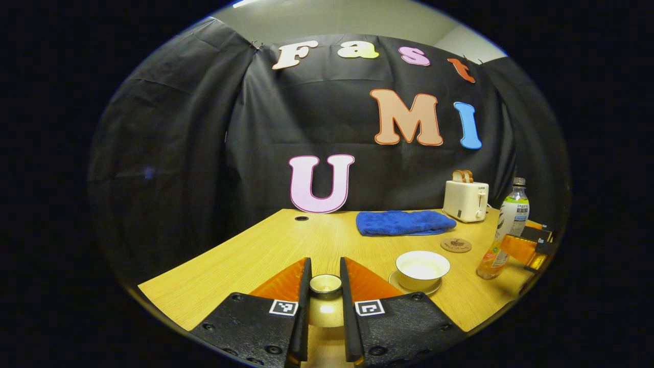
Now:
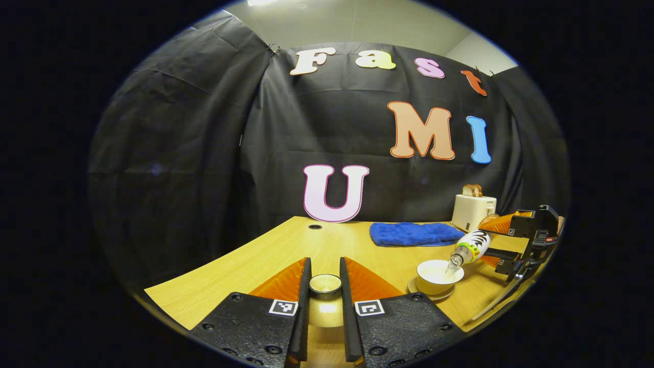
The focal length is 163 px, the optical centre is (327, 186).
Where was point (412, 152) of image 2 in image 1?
[397, 138]
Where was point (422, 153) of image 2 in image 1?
[408, 139]
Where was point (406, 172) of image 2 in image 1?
[393, 159]
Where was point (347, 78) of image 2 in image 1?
[329, 69]
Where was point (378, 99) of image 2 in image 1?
[361, 88]
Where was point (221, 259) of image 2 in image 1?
[207, 254]
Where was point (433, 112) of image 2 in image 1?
[418, 98]
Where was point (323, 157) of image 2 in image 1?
[307, 148]
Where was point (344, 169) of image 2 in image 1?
[329, 159]
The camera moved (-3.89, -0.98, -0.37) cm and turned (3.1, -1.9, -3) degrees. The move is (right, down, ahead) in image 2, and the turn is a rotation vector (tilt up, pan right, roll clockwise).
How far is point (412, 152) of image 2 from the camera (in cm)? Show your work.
In image 1: (397, 138)
Lens distortion: too large to triangulate
Depth ≈ 66.4 cm
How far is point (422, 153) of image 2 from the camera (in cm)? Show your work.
In image 1: (408, 139)
Lens distortion: too large to triangulate
Depth ≈ 65.4 cm
